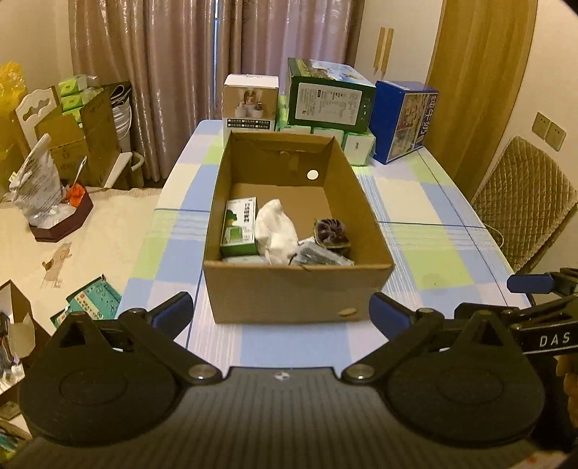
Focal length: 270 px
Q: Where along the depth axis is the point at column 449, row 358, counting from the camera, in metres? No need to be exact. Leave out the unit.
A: 0.06
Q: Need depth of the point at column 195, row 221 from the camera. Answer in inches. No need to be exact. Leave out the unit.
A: 19
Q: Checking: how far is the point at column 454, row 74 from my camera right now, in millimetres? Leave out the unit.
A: 695
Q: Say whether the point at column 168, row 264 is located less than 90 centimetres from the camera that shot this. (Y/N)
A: Y
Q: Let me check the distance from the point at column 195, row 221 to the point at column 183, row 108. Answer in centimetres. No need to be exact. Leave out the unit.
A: 137
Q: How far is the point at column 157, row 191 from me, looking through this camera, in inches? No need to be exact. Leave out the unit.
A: 38
